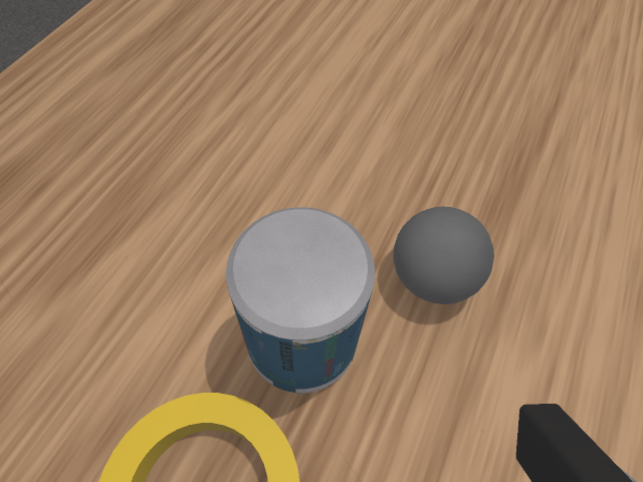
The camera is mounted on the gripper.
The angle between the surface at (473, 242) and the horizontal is 24°.
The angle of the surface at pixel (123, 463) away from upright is 90°.
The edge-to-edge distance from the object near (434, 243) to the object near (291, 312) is 37 millimetres.
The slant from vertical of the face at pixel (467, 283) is 25°.
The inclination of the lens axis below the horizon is 59°.
